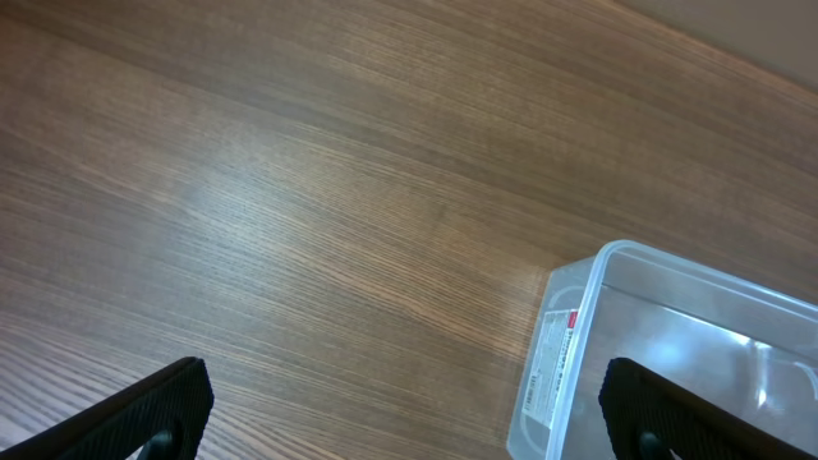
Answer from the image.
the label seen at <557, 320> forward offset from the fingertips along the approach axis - 19 centimetres.
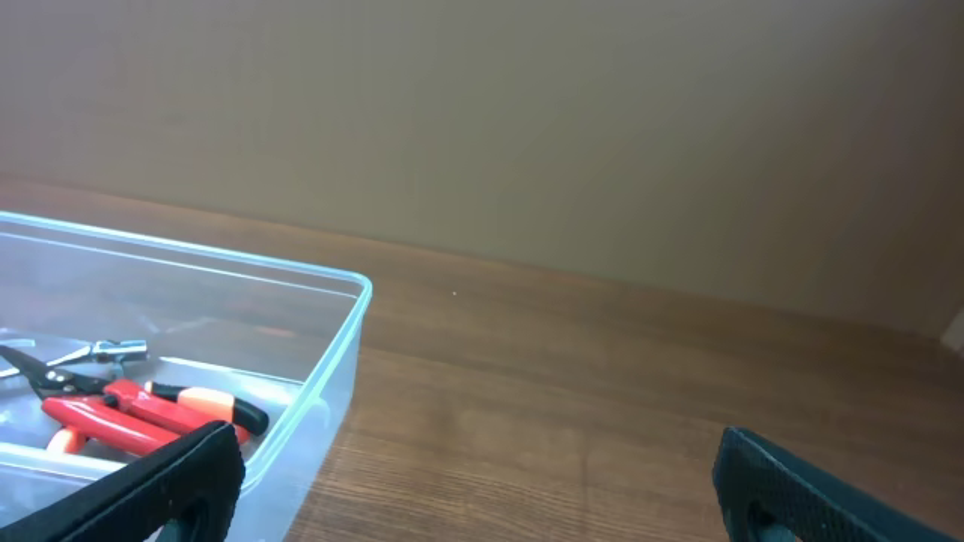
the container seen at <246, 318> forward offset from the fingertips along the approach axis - 24 centimetres.
